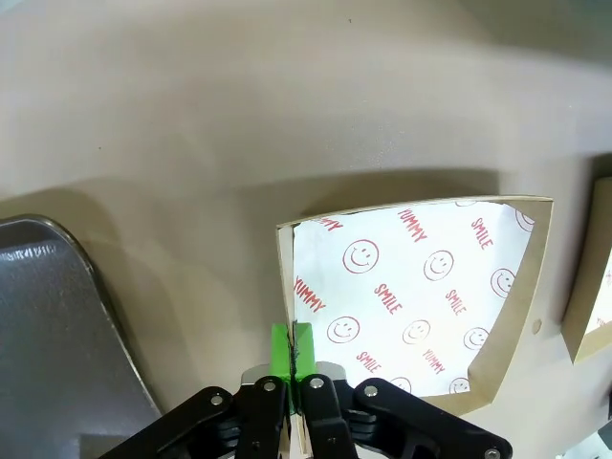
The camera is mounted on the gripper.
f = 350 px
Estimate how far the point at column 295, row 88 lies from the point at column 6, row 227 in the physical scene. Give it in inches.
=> approximately 5.6 inches
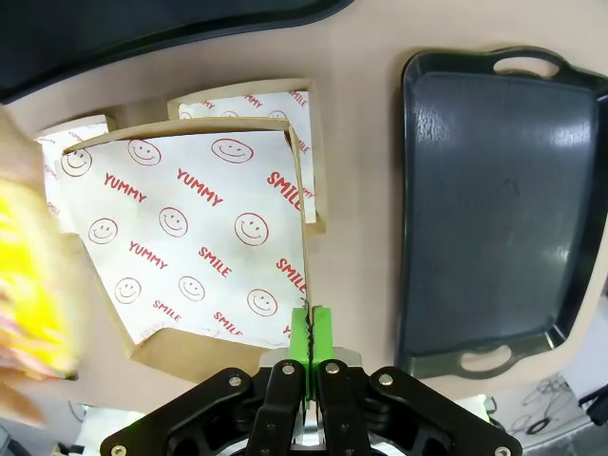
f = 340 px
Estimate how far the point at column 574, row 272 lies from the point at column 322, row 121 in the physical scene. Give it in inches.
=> approximately 15.6 inches
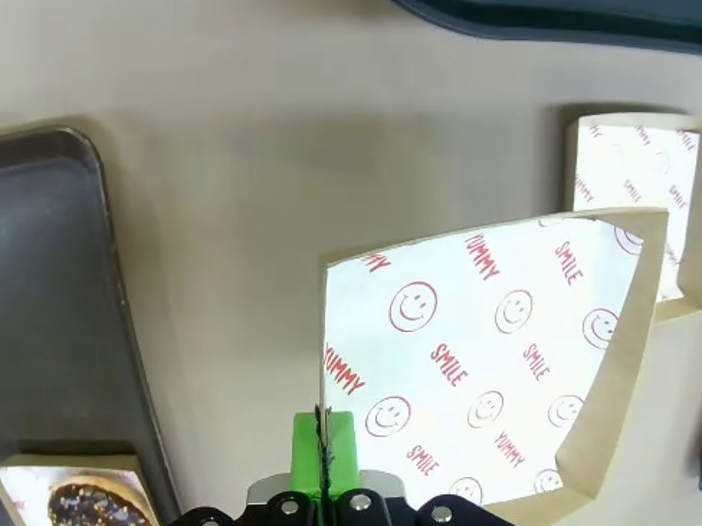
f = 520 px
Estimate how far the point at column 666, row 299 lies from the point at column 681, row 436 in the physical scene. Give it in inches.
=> approximately 6.5 inches
